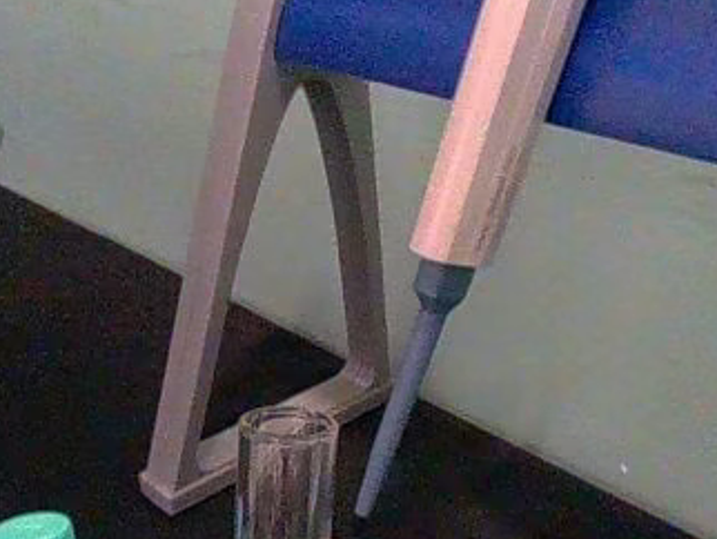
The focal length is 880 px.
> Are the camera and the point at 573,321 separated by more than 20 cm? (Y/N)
Y.
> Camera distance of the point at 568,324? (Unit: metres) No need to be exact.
0.44
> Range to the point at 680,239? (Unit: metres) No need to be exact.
0.40
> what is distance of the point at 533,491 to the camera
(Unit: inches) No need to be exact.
17
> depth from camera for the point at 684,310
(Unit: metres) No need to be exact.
0.40
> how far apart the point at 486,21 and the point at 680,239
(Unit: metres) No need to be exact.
0.18
